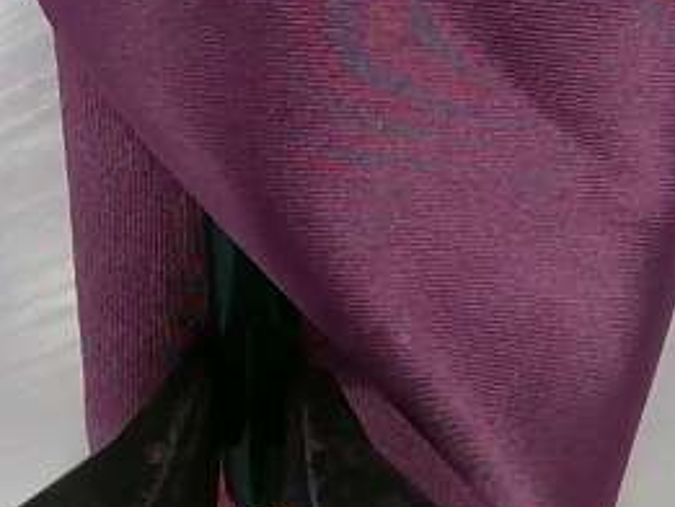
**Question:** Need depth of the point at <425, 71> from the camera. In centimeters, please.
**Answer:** 13.1 cm

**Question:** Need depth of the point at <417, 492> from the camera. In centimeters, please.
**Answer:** 9.3 cm

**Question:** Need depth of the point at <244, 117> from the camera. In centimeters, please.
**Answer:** 12.9 cm

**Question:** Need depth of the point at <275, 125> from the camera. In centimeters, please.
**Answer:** 13.0 cm

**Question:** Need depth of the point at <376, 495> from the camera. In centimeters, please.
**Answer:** 9.2 cm

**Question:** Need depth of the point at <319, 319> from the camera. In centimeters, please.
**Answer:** 14.0 cm

